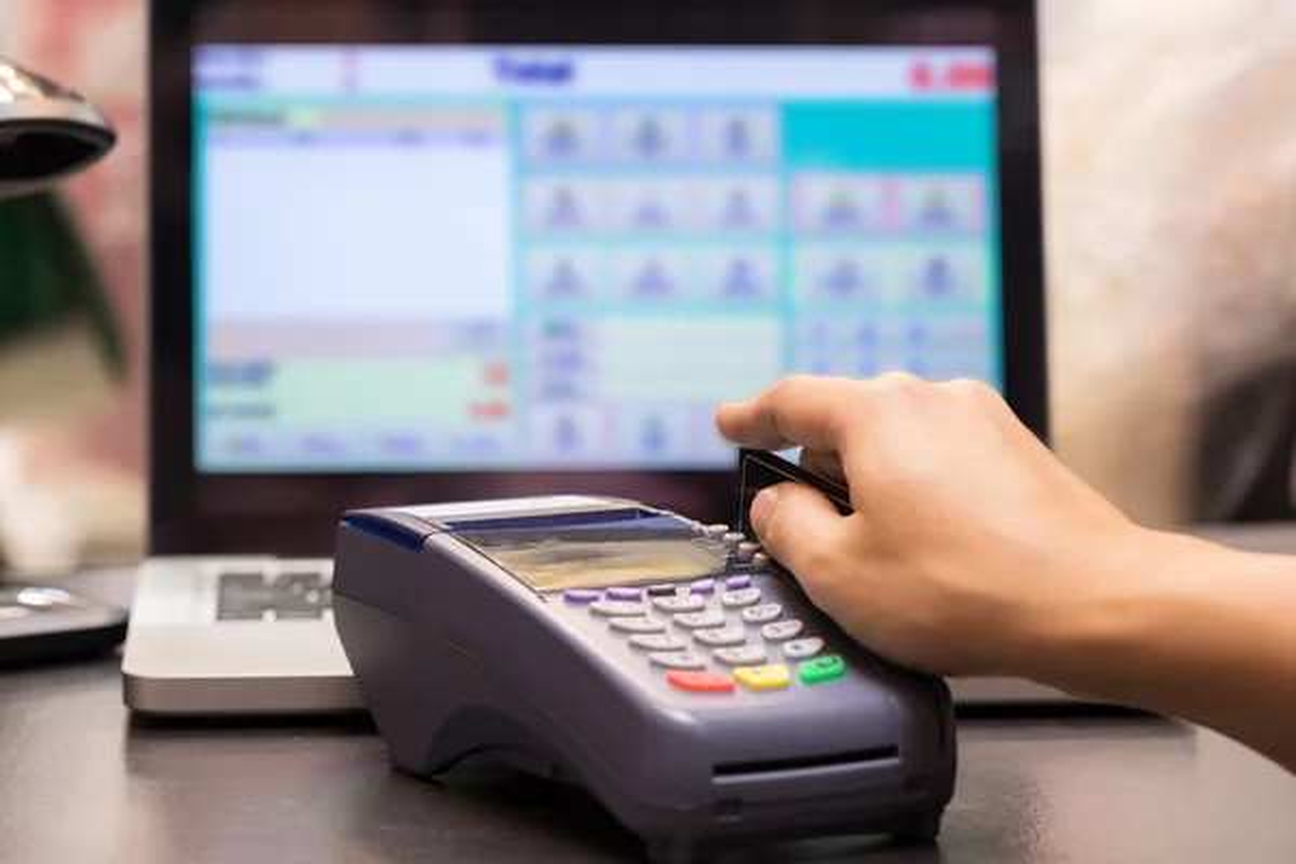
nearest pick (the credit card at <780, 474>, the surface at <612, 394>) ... The credit card at <780, 474>.
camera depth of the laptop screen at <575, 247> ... 0.803 m.
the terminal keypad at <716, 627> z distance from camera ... 0.505 m.
